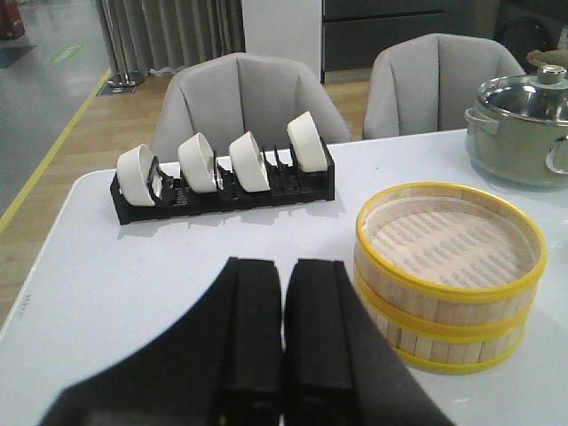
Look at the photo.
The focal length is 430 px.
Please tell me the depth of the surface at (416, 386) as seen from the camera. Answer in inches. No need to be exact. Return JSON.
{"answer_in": 3}
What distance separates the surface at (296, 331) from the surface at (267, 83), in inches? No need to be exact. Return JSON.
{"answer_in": 41}
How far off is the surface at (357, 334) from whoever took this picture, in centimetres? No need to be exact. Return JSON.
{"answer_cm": 9}
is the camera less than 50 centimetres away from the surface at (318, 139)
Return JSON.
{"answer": false}
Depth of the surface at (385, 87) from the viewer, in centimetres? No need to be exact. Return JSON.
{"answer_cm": 113}
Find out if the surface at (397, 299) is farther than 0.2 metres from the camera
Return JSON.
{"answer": true}
